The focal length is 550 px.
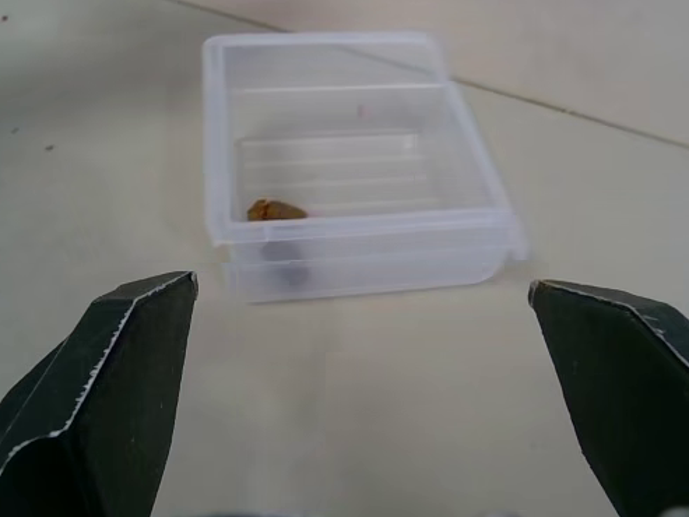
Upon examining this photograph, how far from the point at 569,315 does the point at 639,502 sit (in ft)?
0.092

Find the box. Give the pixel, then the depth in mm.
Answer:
[347, 165], 238 mm

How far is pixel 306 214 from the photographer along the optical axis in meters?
0.221

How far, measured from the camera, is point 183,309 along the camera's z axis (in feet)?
0.311

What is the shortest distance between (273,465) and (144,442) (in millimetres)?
81

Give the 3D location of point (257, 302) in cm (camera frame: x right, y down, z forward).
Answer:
(-3.0, 1.5, 19.2)

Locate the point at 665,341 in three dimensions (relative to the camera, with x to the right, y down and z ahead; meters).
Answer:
(0.040, 0.010, 0.070)

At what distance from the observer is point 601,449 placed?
0.274ft

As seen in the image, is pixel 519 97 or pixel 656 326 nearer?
pixel 656 326

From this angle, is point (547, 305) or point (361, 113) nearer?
point (547, 305)

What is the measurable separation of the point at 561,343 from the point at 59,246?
0.177 meters

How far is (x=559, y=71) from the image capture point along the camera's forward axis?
30.5cm

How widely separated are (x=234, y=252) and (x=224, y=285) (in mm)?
24

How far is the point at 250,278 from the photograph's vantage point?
0.624 ft

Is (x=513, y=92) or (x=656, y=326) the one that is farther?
(x=513, y=92)

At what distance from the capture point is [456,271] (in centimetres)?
20.4

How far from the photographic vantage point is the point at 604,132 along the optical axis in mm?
275

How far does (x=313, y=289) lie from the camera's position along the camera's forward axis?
0.643ft
